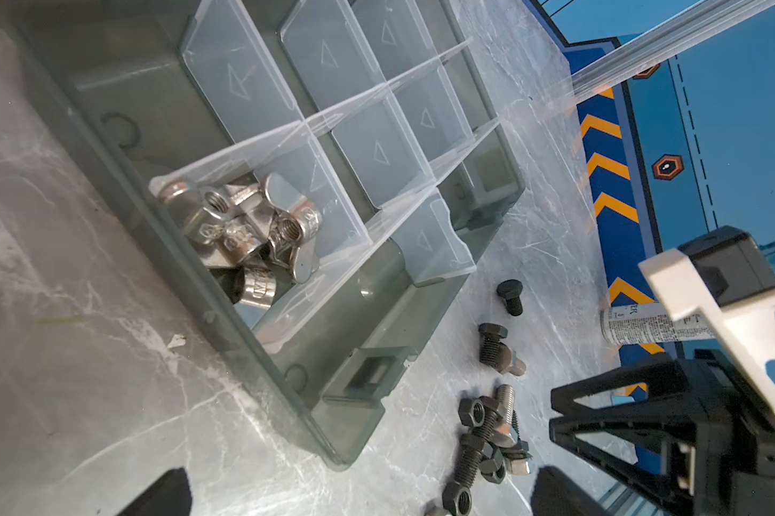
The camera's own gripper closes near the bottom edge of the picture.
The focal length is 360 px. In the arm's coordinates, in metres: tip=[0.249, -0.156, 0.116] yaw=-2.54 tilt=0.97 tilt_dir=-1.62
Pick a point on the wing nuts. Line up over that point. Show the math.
Wing nuts: at (240, 231)
Where the gripper would land: (212, 445)
Error right in the picture ≈ -0.005 m, after correcting for the viewing angle (in raw pixels, the point is right of the landing spot)
Error up in the picture ≈ 0.091 m
Picture right, in the arm's axes = (cos(yaw), sin(yaw)) = (cos(-2.54), sin(-2.54)) = (-0.824, -0.566)
Picture up, in the arm's axes = (-sin(yaw), cos(yaw)) = (0.566, -0.824)
Move = error right × picture right + error up × picture up = -0.005 × (-0.824, -0.566) + 0.091 × (0.566, -0.824) = (0.056, -0.072) m
New position = tip + move = (0.249, -0.156) + (0.056, -0.072) = (0.305, -0.228) m
Length of the move = √(0.056² + (-0.072)²) = 0.091 m
Lined up to begin with (within 0.02 m)? 0.091 ≥ 0.02, so no
